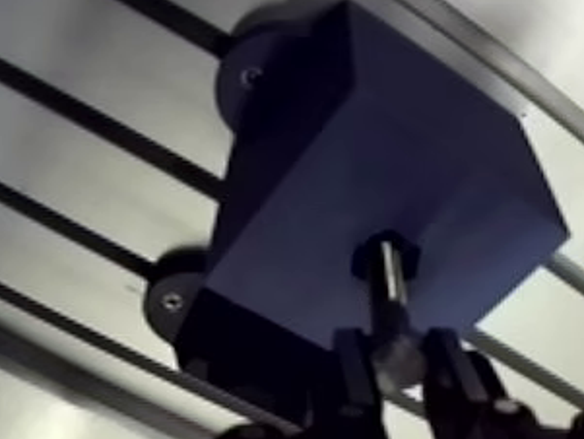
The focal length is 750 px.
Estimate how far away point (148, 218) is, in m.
0.285
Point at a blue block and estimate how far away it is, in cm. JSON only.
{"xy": [379, 150], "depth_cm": 18.0}
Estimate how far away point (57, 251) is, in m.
0.299
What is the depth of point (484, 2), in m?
0.220
